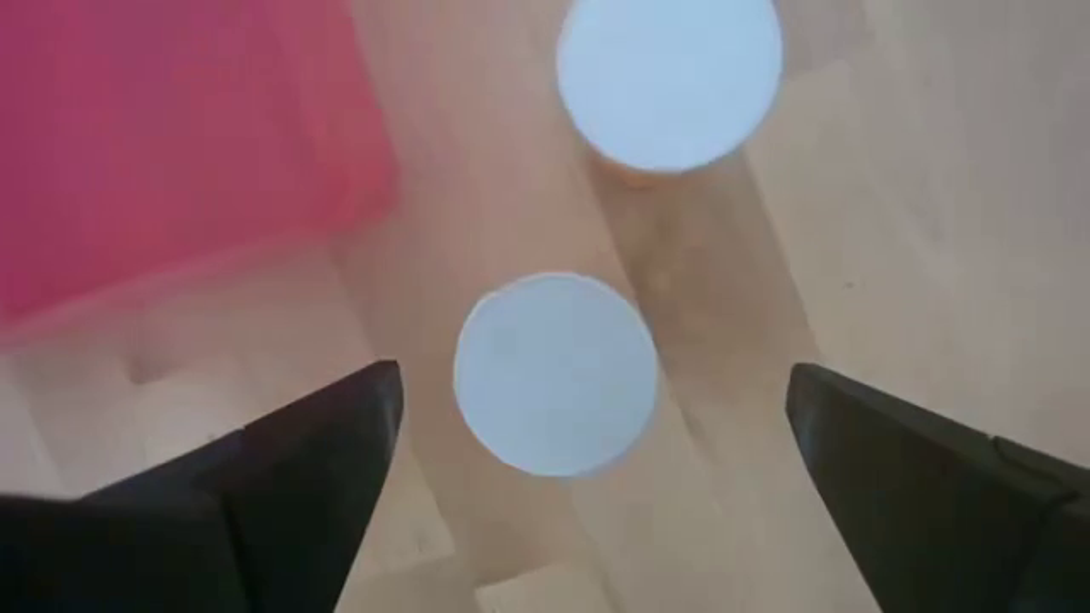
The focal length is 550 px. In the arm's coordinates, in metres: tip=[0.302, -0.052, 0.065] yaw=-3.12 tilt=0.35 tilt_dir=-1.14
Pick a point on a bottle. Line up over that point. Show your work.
Bottle: at (557, 370)
Going straight down, the gripper lands at: (599, 389)
Error right in the picture ≈ -0.010 m
Error up in the picture ≈ 0.004 m
Picture right, in the arm's axes = (cos(yaw), sin(yaw)) = (cos(-3.12), sin(-3.12)) = (-1.000, -0.022)
Picture up, in the arm's axes = (-sin(yaw), cos(yaw)) = (0.022, -1.000)
Move = error right × picture right + error up × picture up = -0.010 × (-1.000, -0.022) + 0.004 × (0.022, -1.000) = (0.010, -0.004) m
Goal = tip + move = (0.302, -0.052) + (0.010, -0.004) = (0.312, -0.056) m
Length of the move = √(0.010² + (-0.004)²) = 0.011 m
Already lined up (within 0.02 m)? 0.011 < 0.02, so yes
